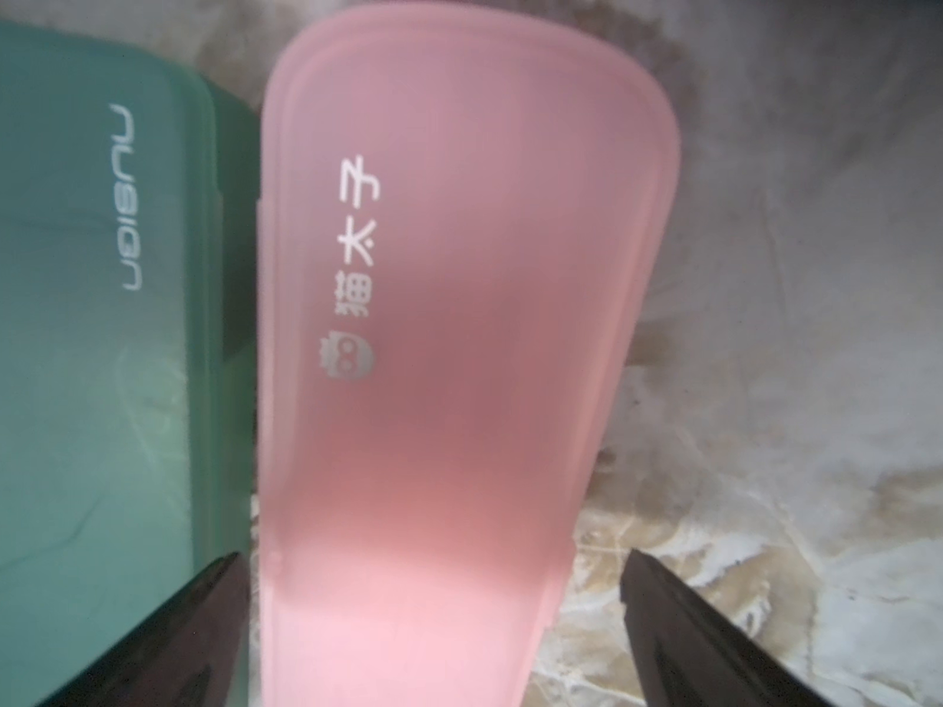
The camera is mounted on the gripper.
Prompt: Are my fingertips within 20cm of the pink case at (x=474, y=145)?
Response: Yes

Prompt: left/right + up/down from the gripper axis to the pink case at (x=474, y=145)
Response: Right 0.6cm, up 8.7cm

